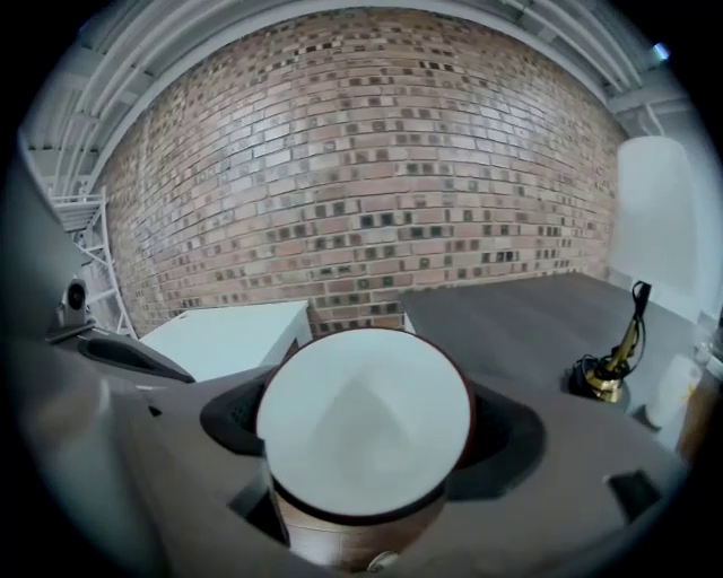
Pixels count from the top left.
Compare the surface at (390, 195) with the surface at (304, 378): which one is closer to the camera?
the surface at (304, 378)
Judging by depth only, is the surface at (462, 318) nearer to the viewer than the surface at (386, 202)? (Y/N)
Y
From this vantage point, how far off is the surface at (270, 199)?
approx. 58.1 cm
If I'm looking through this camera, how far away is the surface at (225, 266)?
approx. 66.2 cm
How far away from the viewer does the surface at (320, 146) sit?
approx. 52.2 cm
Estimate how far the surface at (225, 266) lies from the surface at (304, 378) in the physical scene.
approx. 85.5 cm
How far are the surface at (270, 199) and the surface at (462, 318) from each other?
approx. 79.2 cm
